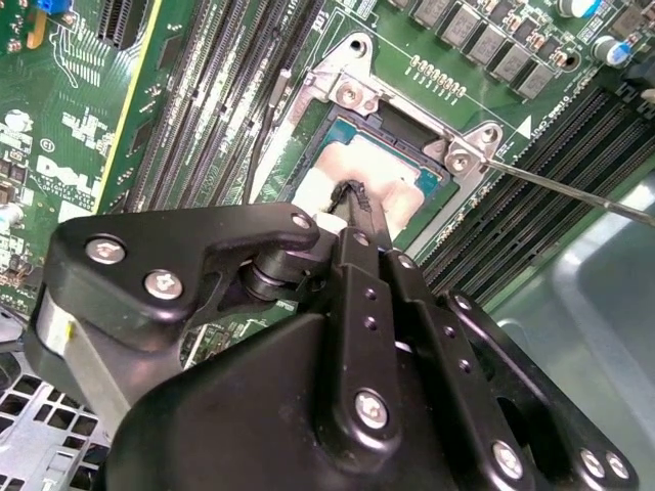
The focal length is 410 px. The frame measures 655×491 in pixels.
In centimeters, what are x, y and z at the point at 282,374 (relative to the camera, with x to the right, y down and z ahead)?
(-0.8, 2.3, 7.1)

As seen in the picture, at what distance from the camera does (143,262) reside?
74 mm

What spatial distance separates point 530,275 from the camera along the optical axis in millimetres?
181

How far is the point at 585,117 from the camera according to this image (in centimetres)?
13.7

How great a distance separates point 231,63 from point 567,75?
0.366ft

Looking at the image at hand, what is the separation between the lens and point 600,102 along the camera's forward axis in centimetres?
13.5

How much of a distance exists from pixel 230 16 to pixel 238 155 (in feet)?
0.151

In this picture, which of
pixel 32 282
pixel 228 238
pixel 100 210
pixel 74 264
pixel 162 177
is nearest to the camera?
pixel 74 264

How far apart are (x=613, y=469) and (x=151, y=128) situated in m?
0.160

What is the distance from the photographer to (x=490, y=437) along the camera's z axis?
0.071 metres

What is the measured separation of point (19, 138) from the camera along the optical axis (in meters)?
0.151

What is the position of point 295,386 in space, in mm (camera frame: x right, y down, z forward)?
(-5, 25, 70)

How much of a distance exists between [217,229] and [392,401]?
5.4cm

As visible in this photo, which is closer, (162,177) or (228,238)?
(228,238)

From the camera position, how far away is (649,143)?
5.59 inches

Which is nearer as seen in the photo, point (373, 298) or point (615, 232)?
point (373, 298)

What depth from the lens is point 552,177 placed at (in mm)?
152

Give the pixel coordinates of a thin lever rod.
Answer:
(574, 191)
